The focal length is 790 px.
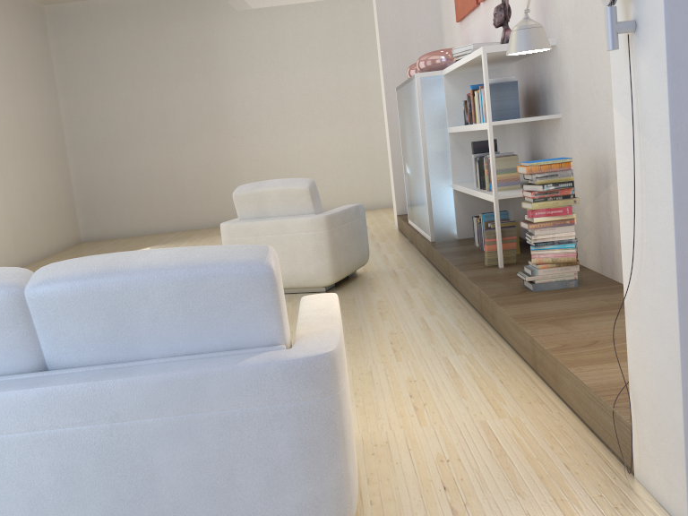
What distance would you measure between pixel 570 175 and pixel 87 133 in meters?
9.43

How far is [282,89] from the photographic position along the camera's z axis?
1203 centimetres

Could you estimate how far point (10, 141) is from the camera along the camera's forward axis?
9830mm

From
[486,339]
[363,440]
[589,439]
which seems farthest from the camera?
[486,339]

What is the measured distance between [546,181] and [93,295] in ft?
9.48

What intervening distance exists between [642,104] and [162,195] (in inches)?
425

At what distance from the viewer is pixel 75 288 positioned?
6.45 ft

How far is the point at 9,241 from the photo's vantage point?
9.45 metres

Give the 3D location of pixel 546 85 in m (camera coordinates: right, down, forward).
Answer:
(1.33, -1.13, 5.28)

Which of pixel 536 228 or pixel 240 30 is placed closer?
pixel 536 228

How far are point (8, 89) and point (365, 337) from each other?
297 inches

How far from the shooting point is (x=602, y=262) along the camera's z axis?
4571 mm

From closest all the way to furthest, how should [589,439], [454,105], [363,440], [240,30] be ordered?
[589,439] → [363,440] → [454,105] → [240,30]

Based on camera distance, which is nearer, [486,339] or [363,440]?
[363,440]

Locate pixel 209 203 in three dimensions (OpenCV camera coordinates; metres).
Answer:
(-2.09, -0.84, 12.24)

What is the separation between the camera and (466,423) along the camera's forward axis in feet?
9.71

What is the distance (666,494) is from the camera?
216 centimetres

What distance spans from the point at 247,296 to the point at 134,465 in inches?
19.9

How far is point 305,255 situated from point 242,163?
22.0 ft

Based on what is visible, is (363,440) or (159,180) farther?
(159,180)

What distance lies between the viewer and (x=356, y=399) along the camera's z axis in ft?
11.0

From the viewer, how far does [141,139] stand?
475 inches

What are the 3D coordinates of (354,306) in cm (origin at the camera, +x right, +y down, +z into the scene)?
(7, 32, 524)
